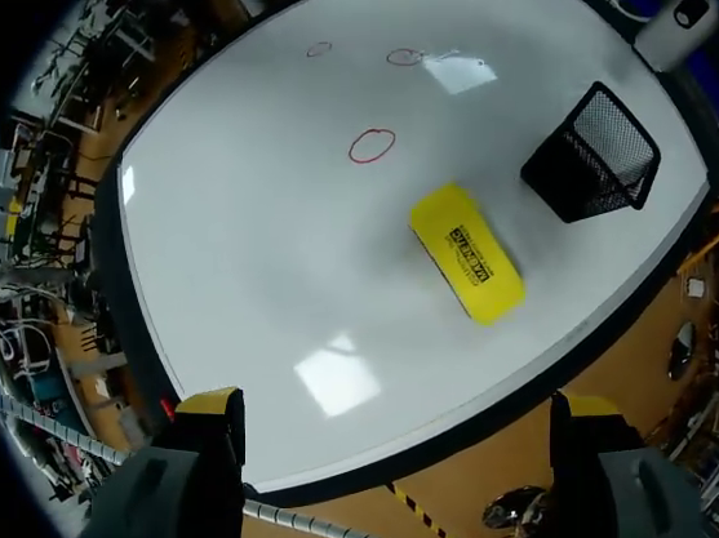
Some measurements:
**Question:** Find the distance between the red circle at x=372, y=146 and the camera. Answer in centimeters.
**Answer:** 23.0 centimeters, roughly.

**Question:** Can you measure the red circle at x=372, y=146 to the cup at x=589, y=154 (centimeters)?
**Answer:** Roughly 18.2 centimeters in a straight line.

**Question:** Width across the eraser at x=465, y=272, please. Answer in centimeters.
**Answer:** Probably around 5.0 centimeters.

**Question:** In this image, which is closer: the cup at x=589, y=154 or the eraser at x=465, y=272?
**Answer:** I'd say the cup.

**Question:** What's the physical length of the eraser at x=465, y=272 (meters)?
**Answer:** around 0.111 meters

